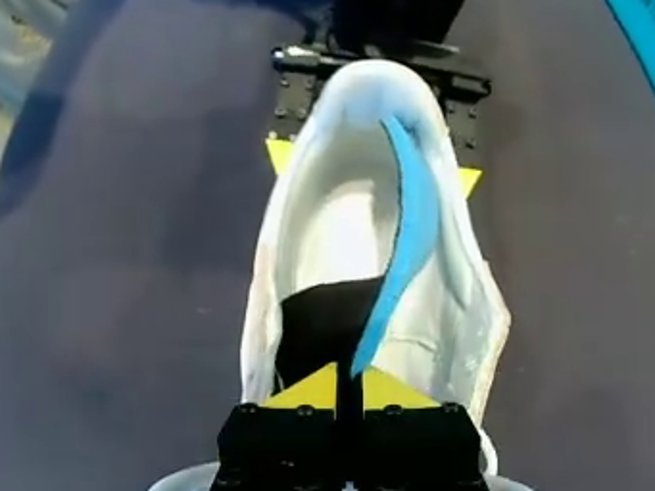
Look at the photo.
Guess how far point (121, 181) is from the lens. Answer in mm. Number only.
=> 274
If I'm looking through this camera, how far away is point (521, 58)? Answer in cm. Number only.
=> 29.4
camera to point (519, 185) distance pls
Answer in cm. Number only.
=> 25.7
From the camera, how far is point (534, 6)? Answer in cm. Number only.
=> 31.7
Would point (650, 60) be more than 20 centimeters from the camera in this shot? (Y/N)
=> Y
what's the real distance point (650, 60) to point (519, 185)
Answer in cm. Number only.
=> 23.3
